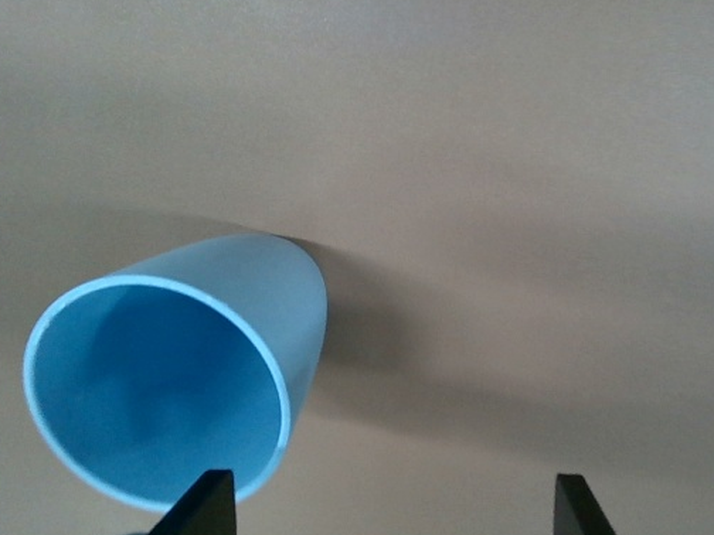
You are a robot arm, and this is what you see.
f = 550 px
Before approaching the light-blue cup, the arm must first move 9.6 cm left and 2.0 cm up.
Measured along the approach axis, the fingertips are short of the light-blue cup by 6.0 cm.
